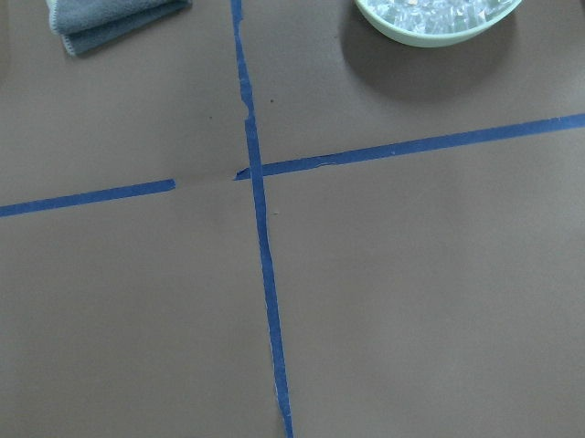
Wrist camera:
Query: Which one is less deep in the scene, the point at <508, 239> or the point at <57, 58>? Use a full sentence.
Result: Between the point at <508, 239> and the point at <57, 58>, the one that comes first in depth is the point at <508, 239>.
Query: I need to know: is the point at <547, 26> over 20cm from the camera? Write 1 for yes and 0 for no.
Result: 1
Query: Measure the point at <407, 99> to the point at <292, 334>, straight line. Tell me briefly.
Result: Straight-line distance, the point at <407, 99> to the point at <292, 334>: 21.2cm.
Query: From where this photo was taken, how far away is the point at <407, 99>? Use a full sentence.
Result: From the lens, the point at <407, 99> is about 34.1cm away.
Query: Give me the direct distance from the point at <57, 58> to the point at <547, 26>. Use a full sentence.
Result: From the point at <57, 58> to the point at <547, 26> it is 41.9cm.
Query: the depth at the point at <331, 363>? Use a full sentence.
Result: The camera is separated from the point at <331, 363> by 34.0cm.
Query: If I'm looking through this camera, how far away is the point at <292, 334>? Use a full sentence.
Result: The distance between the lens and the point at <292, 334> is 34.5cm.
Query: What's the z-distance of the point at <320, 16> from the camera? Use a full sentence.
Result: The point at <320, 16> sits 35.4cm from the camera.
